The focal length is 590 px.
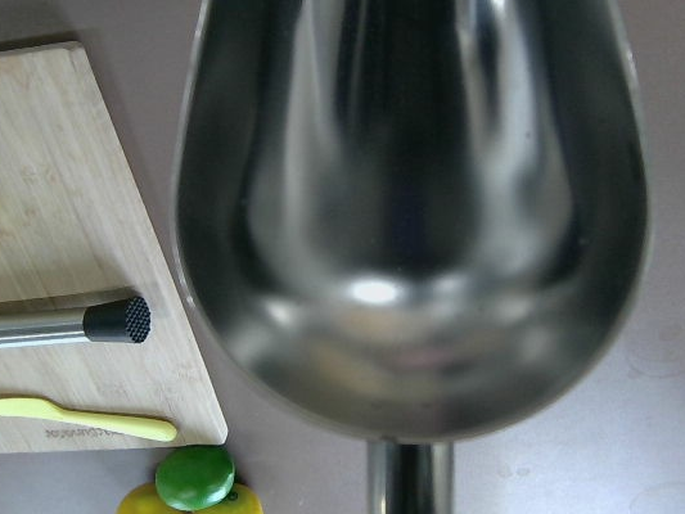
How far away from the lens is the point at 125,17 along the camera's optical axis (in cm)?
32.8

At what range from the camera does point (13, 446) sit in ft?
1.711

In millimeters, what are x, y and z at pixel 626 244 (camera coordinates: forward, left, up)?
(136, -66, 3)

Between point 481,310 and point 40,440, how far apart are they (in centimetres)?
49.7

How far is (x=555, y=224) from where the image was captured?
0.449ft

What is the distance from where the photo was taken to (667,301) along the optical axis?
0.404 metres

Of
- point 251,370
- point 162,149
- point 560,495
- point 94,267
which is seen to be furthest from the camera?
point 560,495

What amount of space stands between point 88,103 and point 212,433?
0.921 ft

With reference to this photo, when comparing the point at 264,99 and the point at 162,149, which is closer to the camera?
the point at 264,99

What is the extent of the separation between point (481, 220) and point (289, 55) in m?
0.060

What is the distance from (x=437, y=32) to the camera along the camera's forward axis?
0.468ft

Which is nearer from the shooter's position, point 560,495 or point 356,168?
point 356,168

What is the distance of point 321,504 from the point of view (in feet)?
1.835

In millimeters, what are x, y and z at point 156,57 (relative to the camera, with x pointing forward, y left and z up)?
(339, 106, 114)

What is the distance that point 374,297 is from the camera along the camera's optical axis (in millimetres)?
133

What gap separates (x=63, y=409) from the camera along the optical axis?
1.595 feet

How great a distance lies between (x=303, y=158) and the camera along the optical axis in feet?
0.454

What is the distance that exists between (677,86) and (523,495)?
1.213 feet

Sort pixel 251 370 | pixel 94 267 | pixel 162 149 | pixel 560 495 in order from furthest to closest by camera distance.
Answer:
pixel 560 495 → pixel 94 267 → pixel 162 149 → pixel 251 370

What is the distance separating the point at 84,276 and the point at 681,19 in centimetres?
39.5

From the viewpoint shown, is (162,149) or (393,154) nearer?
(393,154)

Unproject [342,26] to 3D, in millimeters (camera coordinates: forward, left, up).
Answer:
(142, 0, 55)

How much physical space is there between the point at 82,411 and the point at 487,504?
14.13 inches
